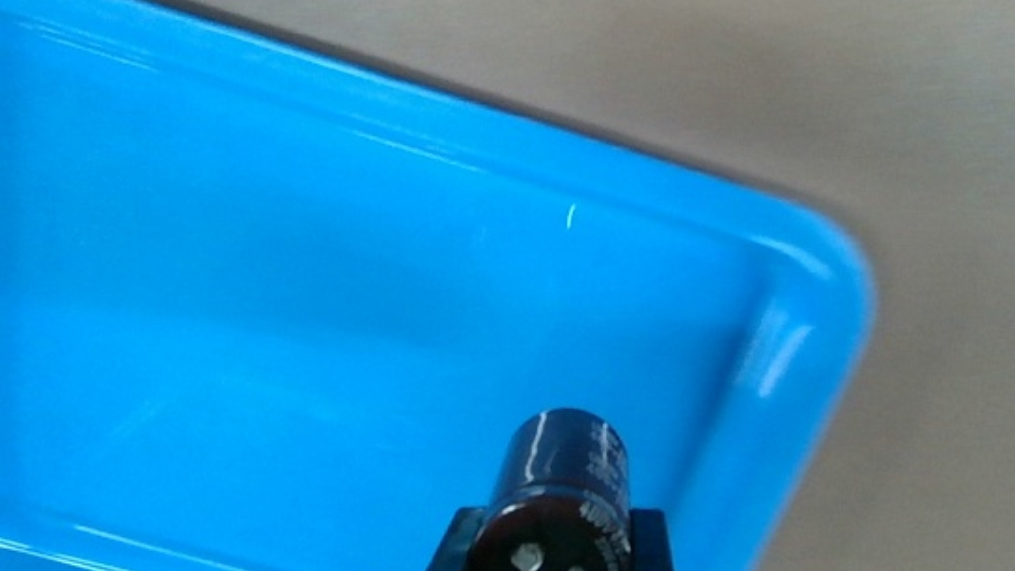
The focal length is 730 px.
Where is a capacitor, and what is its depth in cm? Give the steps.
Location: (555, 527)
Opposite edges: (493, 498), (632, 552)
Apparent span = √((632 - 493)² + (552 - 498)²) = 149 px
Physical span ≈ 2.8 cm
Depth = focal length · physical span / apparent span = 730 · 2.8 / 149 = 13.7 cm
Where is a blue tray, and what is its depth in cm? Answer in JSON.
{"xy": [241, 333], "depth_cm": 26.4}
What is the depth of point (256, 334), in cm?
26.4
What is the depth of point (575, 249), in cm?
24.9
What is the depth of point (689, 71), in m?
0.23
